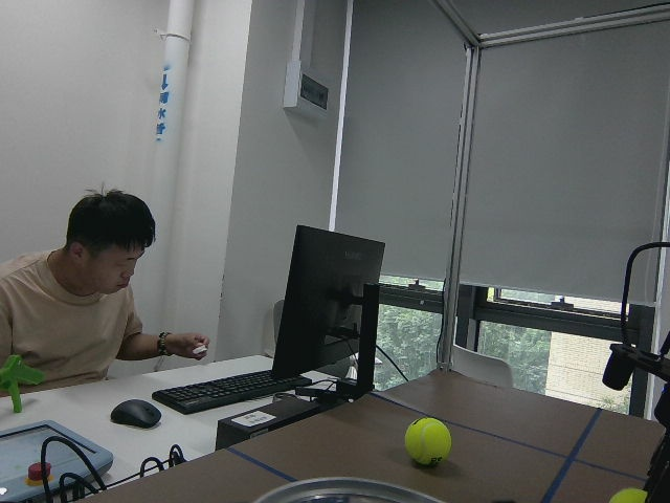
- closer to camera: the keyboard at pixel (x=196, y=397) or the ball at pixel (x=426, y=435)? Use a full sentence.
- When the keyboard at pixel (x=196, y=397) and the ball at pixel (x=426, y=435) are compared by distance to the camera, the closer is the ball.
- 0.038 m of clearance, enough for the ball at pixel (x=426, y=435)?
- no
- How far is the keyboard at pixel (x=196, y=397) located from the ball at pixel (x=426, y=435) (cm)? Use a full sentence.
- The estimated distance from the ball at pixel (x=426, y=435) to the keyboard at pixel (x=196, y=397) is 65.1 cm.
